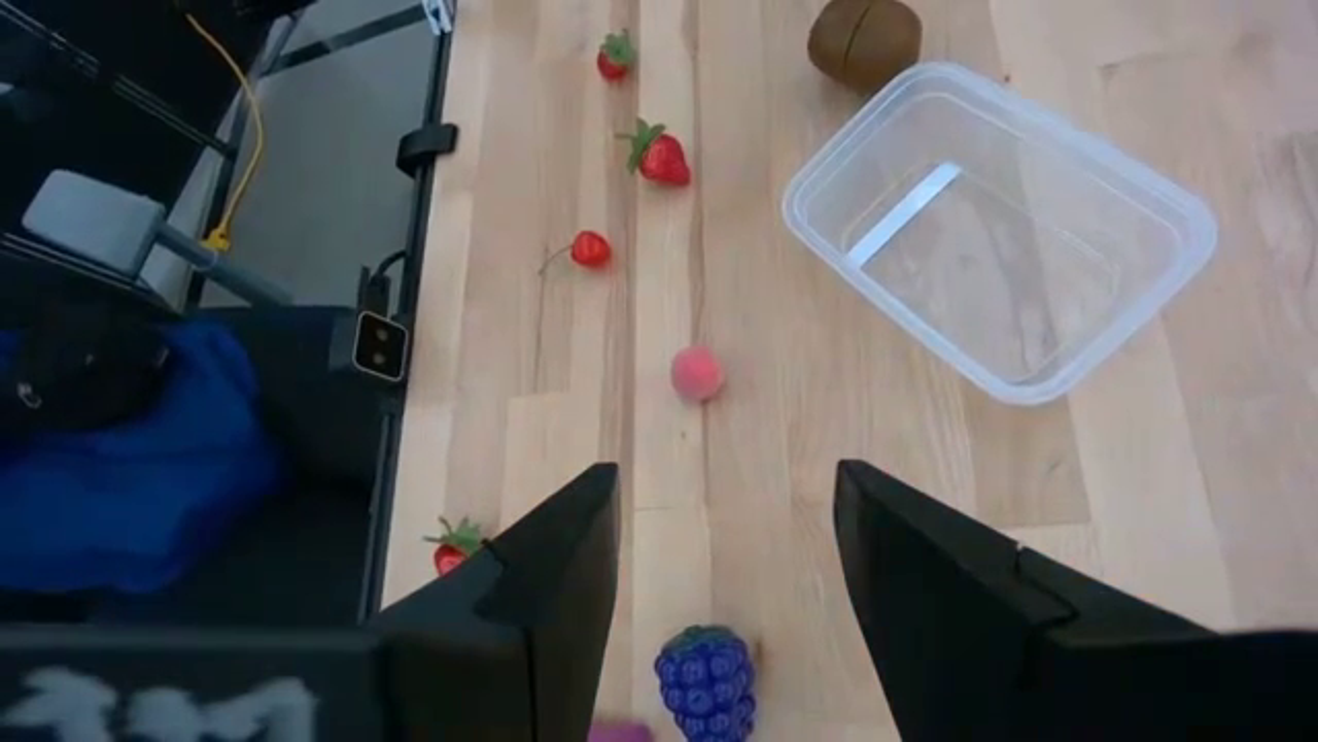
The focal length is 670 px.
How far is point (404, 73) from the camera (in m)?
1.97
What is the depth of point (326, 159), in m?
1.99
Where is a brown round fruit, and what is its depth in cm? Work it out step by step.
Position in the image: (861, 48)
Endpoints: (808, 47), (919, 47)
Apparent span = 919 - 808 = 111 px
Physical span ≈ 6.4 cm
Distance = focal length * physical span / apparent span = 670 * 6.4 / 111 = 38.6 cm
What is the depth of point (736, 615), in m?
0.36
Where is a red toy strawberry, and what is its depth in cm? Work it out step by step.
Position in the image: (655, 157)
Endpoints: (647, 124), (662, 182)
Apparent span = sqrt((662 - 647)^2 + (182 - 124)^2) = 60 px
Physical span ≈ 3.9 cm
Distance = focal length * physical span / apparent span = 670 * 3.9 / 60 = 43.5 cm
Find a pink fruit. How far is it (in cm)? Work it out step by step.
Position in the image: (697, 369)
Endpoints: (698, 347), (698, 400)
Apparent span = 400 - 347 = 53 px
Physical span ≈ 3.1 cm
Distance = focal length * physical span / apparent span = 670 * 3.1 / 53 = 39.2 cm
